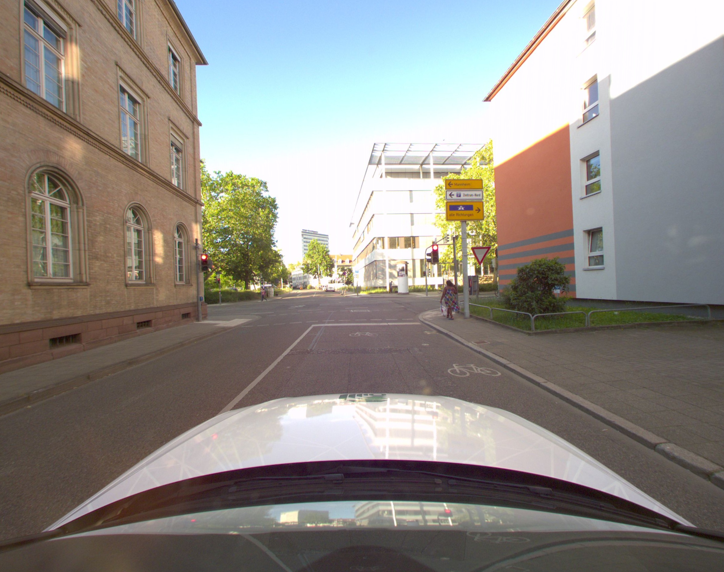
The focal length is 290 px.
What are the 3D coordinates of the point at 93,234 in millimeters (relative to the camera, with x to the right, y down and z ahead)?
(-7588, -1449, 8077)

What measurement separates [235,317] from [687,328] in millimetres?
17347

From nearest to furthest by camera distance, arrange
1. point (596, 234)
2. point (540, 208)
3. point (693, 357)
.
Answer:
point (693, 357) → point (596, 234) → point (540, 208)

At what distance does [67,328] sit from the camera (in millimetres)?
7079

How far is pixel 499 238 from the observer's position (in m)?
17.1

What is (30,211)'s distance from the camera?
20.7ft

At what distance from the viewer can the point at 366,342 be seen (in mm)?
7637

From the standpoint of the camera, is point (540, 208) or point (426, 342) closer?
point (426, 342)

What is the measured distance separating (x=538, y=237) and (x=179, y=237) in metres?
17.1

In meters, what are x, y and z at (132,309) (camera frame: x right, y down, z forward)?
(-7.66, 0.78, 9.56)

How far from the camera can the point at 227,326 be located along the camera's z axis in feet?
40.4

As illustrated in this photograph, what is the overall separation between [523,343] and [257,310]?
17.4 m

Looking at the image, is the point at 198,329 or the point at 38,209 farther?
the point at 198,329

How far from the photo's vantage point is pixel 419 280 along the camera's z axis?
47796mm

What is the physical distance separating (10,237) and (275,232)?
102 ft

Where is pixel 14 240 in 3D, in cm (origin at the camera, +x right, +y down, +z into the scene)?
(-730, -93, 599)

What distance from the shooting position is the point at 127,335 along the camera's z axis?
9.12 metres

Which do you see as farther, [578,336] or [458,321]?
[458,321]

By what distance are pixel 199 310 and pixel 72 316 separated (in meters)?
6.58

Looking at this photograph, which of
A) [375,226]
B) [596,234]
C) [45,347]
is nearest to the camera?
[45,347]

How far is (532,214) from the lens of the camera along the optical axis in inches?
562

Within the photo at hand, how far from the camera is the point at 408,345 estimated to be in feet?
24.0

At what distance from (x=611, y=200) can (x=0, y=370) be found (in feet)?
56.1
